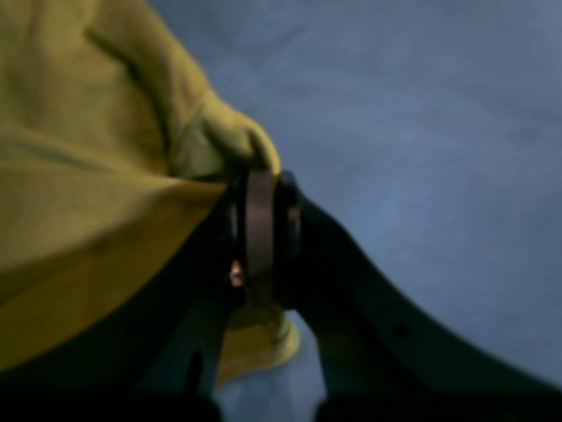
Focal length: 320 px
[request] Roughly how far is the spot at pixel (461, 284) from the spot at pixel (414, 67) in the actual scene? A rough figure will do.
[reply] approximately 10 cm
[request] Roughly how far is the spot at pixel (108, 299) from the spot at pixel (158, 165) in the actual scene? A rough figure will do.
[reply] approximately 5 cm
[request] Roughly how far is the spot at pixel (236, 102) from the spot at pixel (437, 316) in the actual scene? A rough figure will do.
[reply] approximately 13 cm
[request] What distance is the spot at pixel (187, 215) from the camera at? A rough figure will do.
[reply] approximately 12 cm
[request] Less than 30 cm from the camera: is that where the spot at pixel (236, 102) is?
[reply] yes
